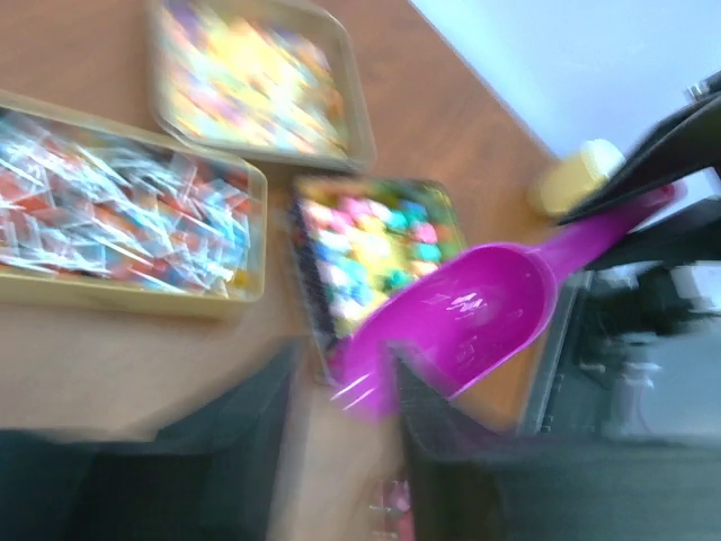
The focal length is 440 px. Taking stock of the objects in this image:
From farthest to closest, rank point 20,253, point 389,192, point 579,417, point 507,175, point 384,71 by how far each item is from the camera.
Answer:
point 507,175 → point 384,71 → point 579,417 → point 389,192 → point 20,253

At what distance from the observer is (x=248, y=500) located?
65 millimetres

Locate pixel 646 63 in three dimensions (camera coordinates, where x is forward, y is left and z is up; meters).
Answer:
(0.631, -0.405, 0.306)

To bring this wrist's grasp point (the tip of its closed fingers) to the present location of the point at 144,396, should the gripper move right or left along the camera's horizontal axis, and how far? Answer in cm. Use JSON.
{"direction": "left", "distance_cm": 14.6}

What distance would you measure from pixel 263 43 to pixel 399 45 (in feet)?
0.75

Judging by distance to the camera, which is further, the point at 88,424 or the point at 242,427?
the point at 88,424

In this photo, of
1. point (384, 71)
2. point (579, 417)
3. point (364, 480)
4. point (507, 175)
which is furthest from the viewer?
point (507, 175)

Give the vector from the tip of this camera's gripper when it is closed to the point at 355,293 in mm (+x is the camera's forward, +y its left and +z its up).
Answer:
(253, 3, 7)

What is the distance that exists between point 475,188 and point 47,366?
492 mm

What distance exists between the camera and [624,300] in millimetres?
584

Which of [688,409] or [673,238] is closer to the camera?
[673,238]

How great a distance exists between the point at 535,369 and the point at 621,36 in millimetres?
494

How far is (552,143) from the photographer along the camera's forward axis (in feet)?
2.54

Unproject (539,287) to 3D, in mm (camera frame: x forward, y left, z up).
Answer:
(226, -88, -7)

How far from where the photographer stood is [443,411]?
0.278ft

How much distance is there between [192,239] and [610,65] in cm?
65.7

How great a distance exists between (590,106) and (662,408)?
0.47 meters

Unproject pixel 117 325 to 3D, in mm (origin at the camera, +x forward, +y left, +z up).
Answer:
(309, 177, -36)

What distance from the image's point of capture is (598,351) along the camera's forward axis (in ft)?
1.89

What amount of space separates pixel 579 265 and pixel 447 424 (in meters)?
0.18

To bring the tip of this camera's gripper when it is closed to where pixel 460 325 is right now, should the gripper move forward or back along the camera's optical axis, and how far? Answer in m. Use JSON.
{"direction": "forward", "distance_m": 0.071}

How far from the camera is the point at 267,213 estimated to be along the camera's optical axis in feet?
1.32

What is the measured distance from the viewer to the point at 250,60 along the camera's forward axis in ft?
1.45

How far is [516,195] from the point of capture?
0.62 m

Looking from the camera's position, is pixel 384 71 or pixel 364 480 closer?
pixel 364 480

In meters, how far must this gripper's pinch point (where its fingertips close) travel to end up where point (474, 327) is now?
0.09

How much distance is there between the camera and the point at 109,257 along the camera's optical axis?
30.4 cm
